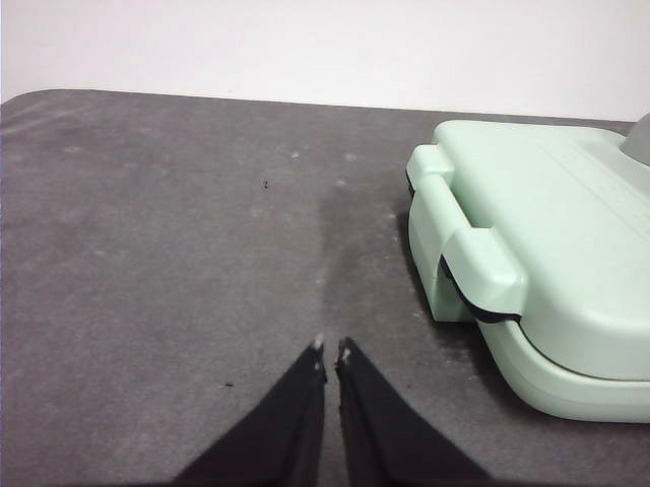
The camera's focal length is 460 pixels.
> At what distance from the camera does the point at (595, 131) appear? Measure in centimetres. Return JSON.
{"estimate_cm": 38.7}
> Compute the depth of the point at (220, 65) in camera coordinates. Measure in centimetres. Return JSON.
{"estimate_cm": 65.2}
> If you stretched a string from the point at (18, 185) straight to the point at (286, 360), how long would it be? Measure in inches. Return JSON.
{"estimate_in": 12.6}
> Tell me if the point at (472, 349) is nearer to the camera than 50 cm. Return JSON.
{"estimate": true}
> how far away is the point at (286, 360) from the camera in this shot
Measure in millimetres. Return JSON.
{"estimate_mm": 272}
